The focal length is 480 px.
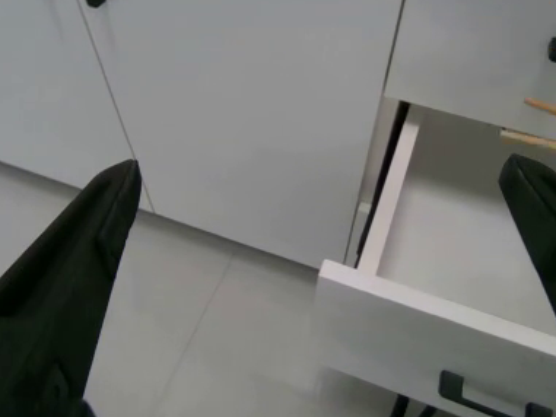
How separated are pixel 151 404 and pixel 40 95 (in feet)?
1.833

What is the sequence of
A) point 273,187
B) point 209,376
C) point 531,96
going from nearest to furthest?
point 531,96 → point 273,187 → point 209,376

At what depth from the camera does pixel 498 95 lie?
464 mm

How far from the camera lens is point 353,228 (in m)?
0.720

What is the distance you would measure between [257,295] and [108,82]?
0.502 m

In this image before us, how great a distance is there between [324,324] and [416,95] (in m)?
0.258

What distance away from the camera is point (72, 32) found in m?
0.613

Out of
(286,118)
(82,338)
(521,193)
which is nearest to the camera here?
(82,338)

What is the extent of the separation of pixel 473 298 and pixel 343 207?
0.216 m

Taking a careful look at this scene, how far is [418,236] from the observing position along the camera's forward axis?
2.031 ft

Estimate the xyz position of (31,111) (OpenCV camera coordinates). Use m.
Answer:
(-0.409, -0.162, 0.788)

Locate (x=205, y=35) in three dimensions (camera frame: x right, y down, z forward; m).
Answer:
(-0.083, -0.198, 0.538)

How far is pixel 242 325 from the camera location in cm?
92.8

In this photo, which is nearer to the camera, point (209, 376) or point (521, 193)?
point (521, 193)

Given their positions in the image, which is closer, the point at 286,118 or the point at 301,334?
the point at 286,118

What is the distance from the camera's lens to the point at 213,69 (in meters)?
0.572

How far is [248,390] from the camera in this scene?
2.826ft

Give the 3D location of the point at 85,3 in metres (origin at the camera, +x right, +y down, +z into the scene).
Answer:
(-0.231, -0.246, 0.566)

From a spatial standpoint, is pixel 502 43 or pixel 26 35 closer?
pixel 502 43

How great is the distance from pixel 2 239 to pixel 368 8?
94.9cm

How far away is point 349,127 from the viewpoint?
1.854 feet

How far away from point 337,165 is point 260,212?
0.643 ft

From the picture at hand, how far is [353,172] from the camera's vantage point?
0.623 m
